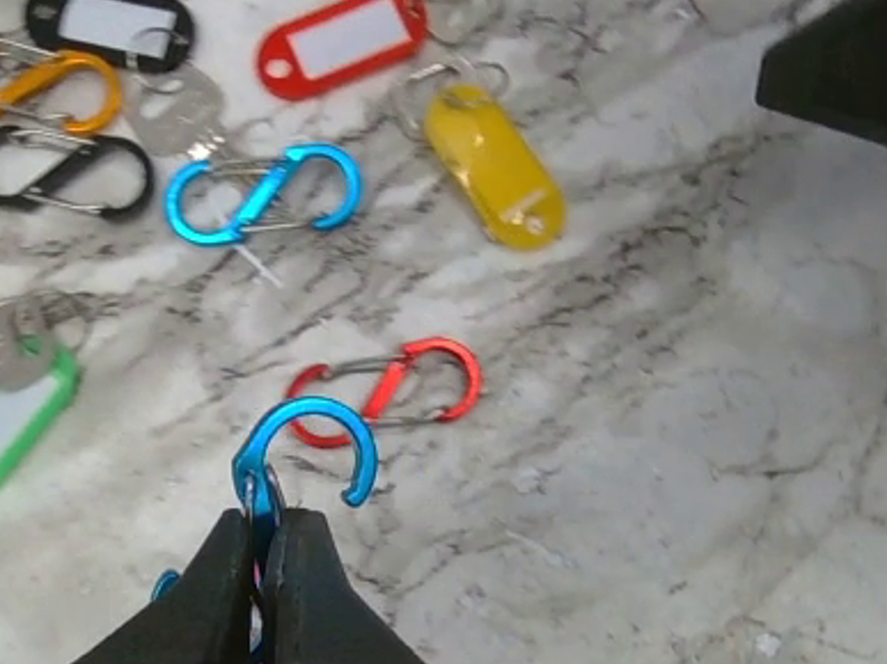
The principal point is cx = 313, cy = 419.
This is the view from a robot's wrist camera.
**Question:** What is the camera-relative position of the yellow key tag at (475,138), in millimeters, with the axes x right, y down, z forward?
**Answer:** (43, -74, 236)

